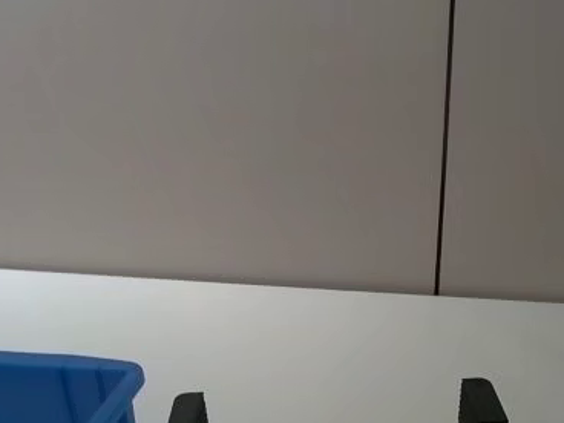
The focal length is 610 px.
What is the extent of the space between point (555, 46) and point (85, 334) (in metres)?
0.469

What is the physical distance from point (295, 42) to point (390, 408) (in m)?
0.318

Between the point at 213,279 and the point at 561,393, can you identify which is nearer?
the point at 561,393

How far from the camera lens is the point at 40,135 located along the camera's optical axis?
24.62 inches

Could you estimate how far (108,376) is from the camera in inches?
14.13

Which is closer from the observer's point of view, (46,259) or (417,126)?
(417,126)

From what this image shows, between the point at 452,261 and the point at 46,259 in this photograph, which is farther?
the point at 46,259

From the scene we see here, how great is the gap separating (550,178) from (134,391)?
1.276 ft

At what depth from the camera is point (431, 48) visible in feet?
1.674

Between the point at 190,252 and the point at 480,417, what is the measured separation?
50.5 centimetres

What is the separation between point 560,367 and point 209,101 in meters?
0.382

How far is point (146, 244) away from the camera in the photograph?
2.109ft

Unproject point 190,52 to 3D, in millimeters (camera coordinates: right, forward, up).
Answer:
(-82, 563, 143)

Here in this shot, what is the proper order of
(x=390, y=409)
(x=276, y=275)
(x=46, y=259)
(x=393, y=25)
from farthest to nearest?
1. (x=46, y=259)
2. (x=276, y=275)
3. (x=393, y=25)
4. (x=390, y=409)

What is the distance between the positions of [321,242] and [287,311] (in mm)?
79

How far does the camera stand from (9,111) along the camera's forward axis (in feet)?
2.044

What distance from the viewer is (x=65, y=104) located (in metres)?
0.608

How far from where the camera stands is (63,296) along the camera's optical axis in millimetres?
614

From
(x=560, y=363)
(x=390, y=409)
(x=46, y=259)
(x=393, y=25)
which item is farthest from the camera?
(x=46, y=259)

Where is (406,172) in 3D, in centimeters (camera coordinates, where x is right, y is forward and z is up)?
(11.5, 55.1, 3.5)

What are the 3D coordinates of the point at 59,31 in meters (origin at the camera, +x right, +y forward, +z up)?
(-0.207, 0.585, 0.167)

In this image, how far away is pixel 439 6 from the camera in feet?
1.636

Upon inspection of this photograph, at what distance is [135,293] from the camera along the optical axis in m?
0.612
